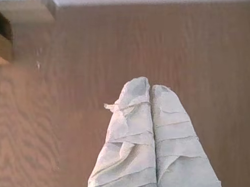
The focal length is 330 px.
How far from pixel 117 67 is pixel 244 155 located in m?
0.282

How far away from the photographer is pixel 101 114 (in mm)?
613

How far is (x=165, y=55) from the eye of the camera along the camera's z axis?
62.5 centimetres

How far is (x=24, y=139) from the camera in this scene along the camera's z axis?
23.93 inches

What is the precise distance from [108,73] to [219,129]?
9.01 inches

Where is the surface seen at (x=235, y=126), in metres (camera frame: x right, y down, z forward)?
(0.201, 0.060, 0.597)

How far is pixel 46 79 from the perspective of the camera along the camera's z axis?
0.627 metres

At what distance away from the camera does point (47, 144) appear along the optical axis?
0.604 m

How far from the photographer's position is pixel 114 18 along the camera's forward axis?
2.107 ft

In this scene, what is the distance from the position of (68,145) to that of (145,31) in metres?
0.261

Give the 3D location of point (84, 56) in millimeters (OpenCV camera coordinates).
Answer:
(-76, -70, 633)

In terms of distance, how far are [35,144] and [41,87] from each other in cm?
10.8

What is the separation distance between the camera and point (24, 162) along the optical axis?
1.968 feet

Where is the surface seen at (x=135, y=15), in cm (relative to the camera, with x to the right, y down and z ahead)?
(2.1, -15.0, 64.1)

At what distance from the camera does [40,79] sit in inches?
24.69

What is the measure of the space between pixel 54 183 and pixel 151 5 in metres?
0.384

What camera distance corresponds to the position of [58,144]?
0.604m

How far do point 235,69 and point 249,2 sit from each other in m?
0.134
